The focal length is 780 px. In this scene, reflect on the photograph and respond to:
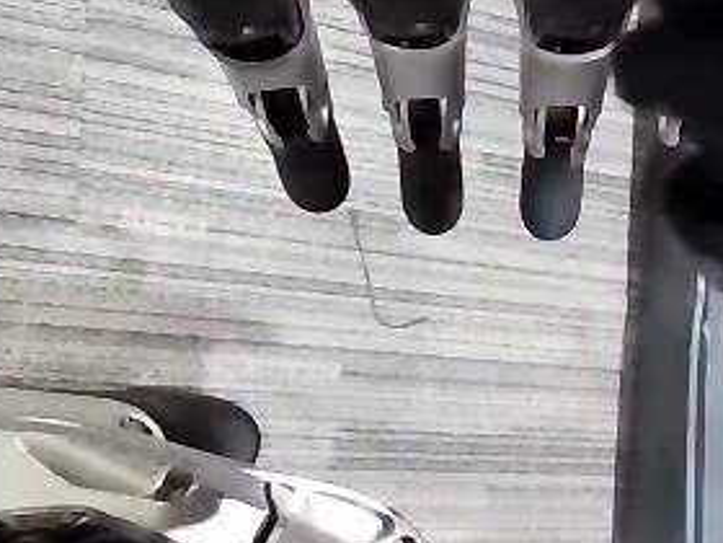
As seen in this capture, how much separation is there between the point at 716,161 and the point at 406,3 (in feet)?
0.249

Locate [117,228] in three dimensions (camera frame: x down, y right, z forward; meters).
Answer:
(-0.025, -0.170, 0.630)

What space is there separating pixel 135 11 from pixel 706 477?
0.547 m

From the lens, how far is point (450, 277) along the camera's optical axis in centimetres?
67.3

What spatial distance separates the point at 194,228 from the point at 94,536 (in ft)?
1.529

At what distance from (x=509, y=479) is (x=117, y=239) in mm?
355

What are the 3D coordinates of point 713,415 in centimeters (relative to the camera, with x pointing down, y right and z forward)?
(10.6, 26.7, 55.6)

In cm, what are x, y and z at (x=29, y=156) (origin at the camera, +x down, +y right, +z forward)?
(-7.3, -22.3, 62.9)

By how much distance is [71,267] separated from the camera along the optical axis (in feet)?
2.028

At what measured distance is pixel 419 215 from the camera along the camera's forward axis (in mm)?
207

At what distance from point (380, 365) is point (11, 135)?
29.9 centimetres

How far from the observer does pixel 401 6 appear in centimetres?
13.2

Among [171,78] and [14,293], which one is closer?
[14,293]

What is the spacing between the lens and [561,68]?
15.2 cm

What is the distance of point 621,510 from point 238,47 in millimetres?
622

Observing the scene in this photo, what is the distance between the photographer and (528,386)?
668 mm

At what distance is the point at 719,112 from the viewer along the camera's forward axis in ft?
0.204

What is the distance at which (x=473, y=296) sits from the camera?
2.208 feet

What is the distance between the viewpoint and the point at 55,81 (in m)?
0.644
